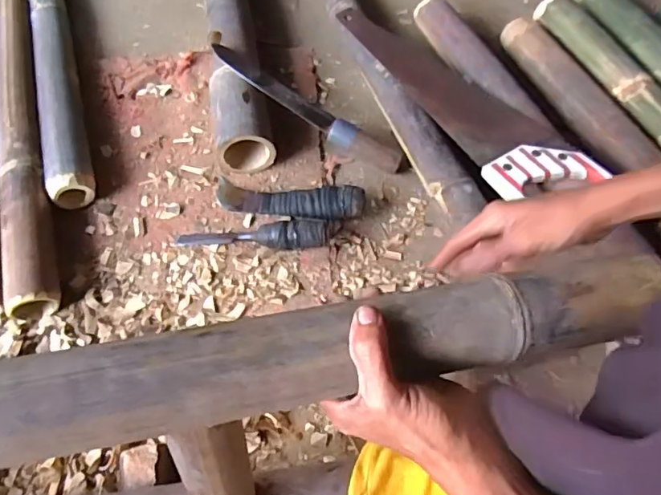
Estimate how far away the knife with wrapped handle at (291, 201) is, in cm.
69.2
